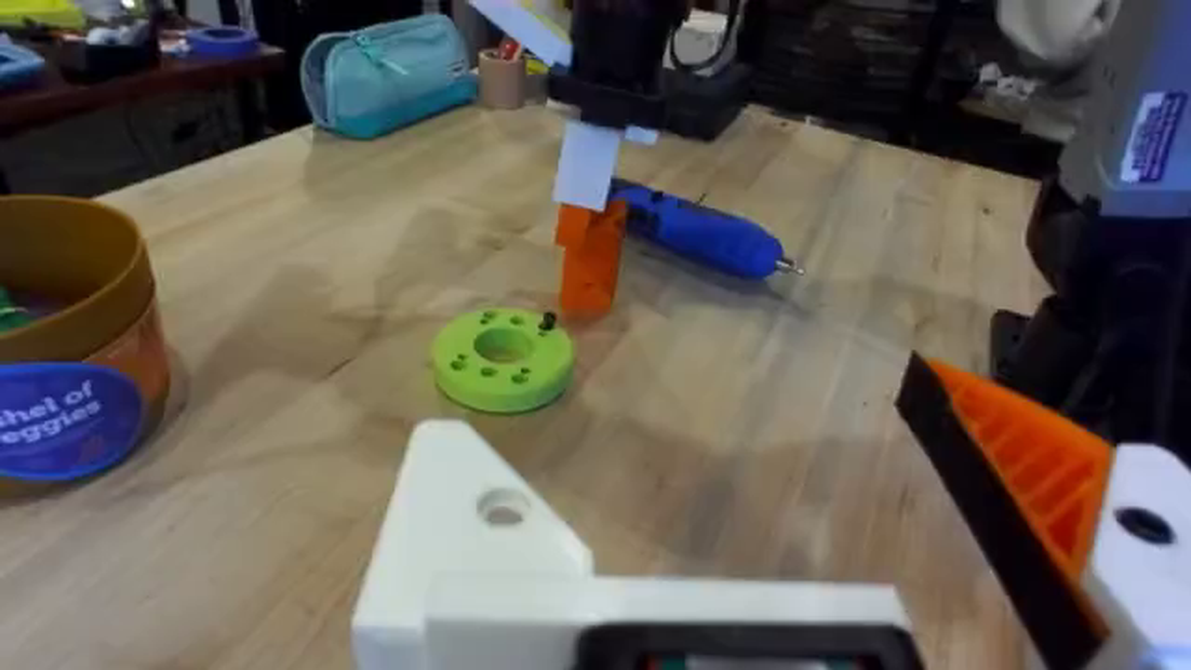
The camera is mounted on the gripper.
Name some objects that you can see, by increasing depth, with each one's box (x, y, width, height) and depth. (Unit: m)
- brown plastic tub: [0, 195, 169, 300]; 0.382 m
- green round disc: [432, 307, 143, 106]; 0.439 m
- teal pencil case: [301, 15, 177, 125]; 0.712 m
- brown cup: [478, 50, 49, 60]; 0.840 m
- blue tape roll: [186, 26, 73, 32]; 1.295 m

